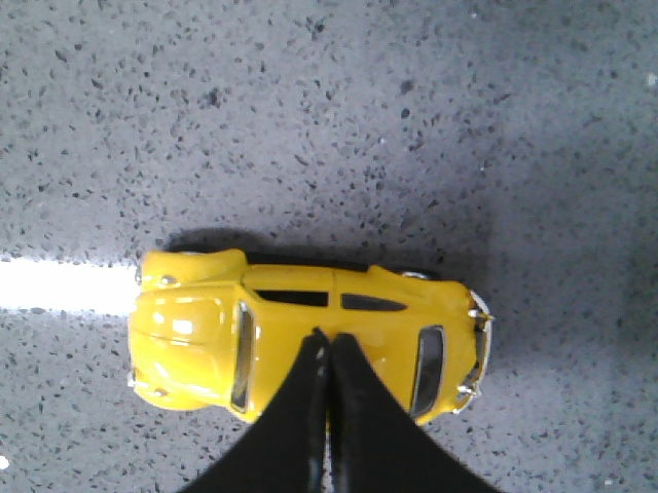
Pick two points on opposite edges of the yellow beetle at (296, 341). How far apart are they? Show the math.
Physical size: about 10.3 cm
Opposite edges: (129, 321), (486, 365)
Size in pixels = sqrt((486 - 129)^2 + (365 - 321)^2) = 360 px
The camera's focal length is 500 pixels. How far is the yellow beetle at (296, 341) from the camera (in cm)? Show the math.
Distance = focal length * physical size / size in pixels = 500 * 10.3 / 360 = 14.3 cm
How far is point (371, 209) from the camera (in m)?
0.16
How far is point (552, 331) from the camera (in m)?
0.17
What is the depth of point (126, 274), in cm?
16.2
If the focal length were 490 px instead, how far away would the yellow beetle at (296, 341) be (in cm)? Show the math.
Distance = focal length * physical size / size in pixels = 490 * 10.3 / 360 = 14.0 cm
